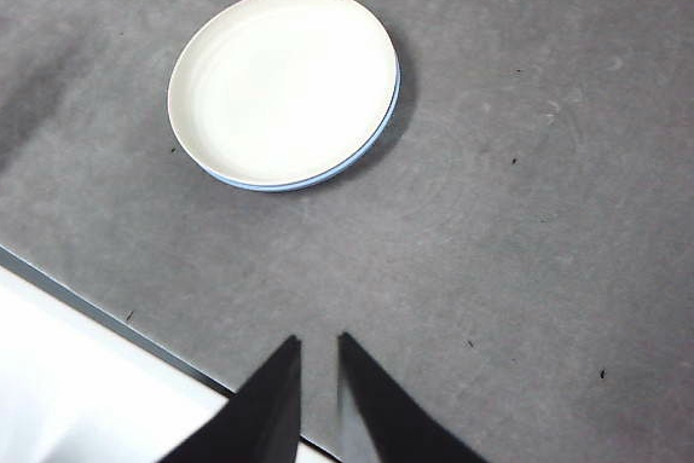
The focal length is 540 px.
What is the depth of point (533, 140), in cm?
42.8
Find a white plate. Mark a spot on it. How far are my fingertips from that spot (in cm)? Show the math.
Where the fingertips would meet: at (321, 352), depth ≈ 12.3 cm
White plate: at (284, 90), depth ≈ 49.5 cm
Ahead = object depth - fingertip depth = 49.5 - 12.3 = 37.2 cm
Right of the fingertips ≈ -3.0 cm
Down from the fingertips ≈ -15.0 cm
Straight-line distance = √(ahead² + right² + down²) = √(37.2² + (-3.0)² + (-15.0)²) = 40.2 cm
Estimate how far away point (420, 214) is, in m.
0.423
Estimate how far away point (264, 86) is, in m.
0.502
